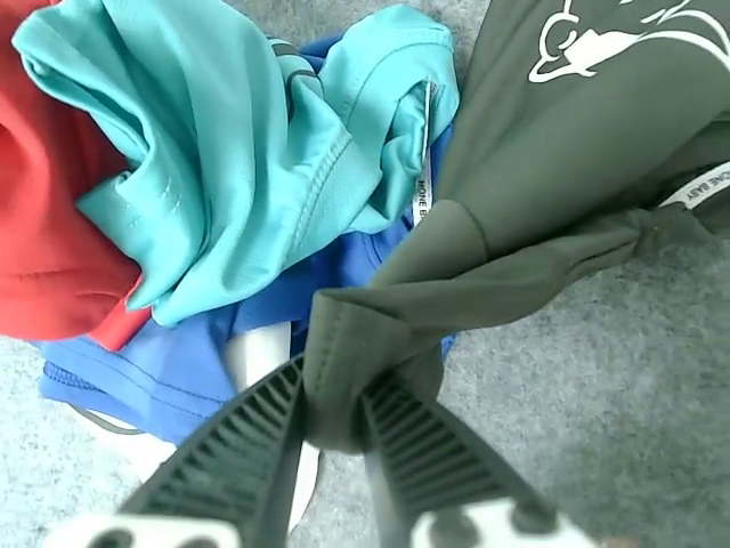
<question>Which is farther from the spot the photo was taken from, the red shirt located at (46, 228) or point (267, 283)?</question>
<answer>Point (267, 283) is farther.</answer>
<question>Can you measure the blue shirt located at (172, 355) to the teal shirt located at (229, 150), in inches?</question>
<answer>Best guess: 3 inches.</answer>
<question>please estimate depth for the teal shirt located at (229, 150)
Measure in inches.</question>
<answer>The teal shirt located at (229, 150) sits about 7 inches away.</answer>
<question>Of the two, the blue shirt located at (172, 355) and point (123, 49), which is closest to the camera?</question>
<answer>Point (123, 49), I think.</answer>
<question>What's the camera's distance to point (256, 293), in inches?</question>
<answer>8 inches.</answer>
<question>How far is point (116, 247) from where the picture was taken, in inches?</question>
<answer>Close to 8 inches.</answer>
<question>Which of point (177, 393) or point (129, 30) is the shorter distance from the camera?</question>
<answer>It's point (129, 30).</answer>
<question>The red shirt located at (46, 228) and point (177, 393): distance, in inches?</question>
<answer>It's about 3 inches.</answer>
